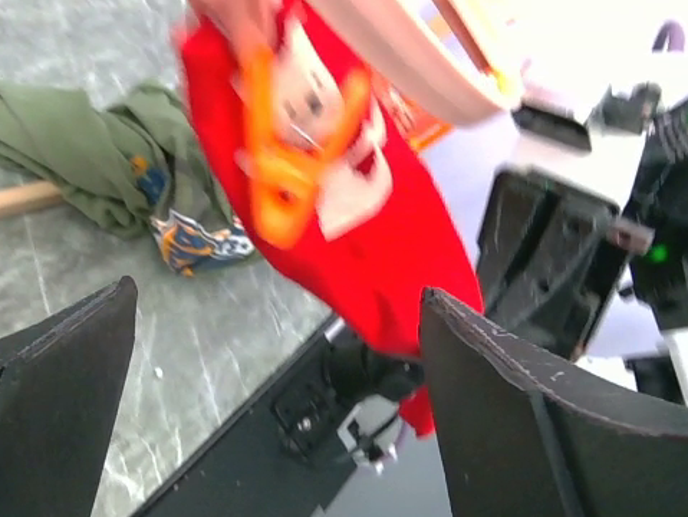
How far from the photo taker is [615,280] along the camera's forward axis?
292 millimetres

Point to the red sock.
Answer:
(402, 241)

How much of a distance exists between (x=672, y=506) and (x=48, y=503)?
0.313 ft

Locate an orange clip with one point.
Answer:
(273,155)

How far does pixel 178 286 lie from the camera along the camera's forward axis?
532 millimetres

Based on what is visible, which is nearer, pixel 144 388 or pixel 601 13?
pixel 144 388

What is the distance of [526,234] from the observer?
285 mm

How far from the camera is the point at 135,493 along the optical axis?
43.7 centimetres

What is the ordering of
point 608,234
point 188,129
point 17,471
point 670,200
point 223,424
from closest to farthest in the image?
1. point 17,471
2. point 608,234
3. point 670,200
4. point 188,129
5. point 223,424

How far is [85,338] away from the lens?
0.113 meters

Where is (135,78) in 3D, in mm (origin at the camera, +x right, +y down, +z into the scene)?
(-228, -197, 589)

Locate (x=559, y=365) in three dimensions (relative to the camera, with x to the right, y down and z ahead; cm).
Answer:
(3.6, 1.8, 9.7)

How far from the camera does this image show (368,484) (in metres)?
0.601

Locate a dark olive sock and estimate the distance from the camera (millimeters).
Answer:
(72, 148), 413 millimeters

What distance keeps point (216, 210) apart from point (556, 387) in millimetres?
409

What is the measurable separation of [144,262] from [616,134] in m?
0.405

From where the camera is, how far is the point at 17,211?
0.443m

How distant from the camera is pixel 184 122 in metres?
0.475

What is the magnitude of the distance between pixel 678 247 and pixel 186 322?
1.300 ft

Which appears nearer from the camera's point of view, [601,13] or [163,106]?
[163,106]
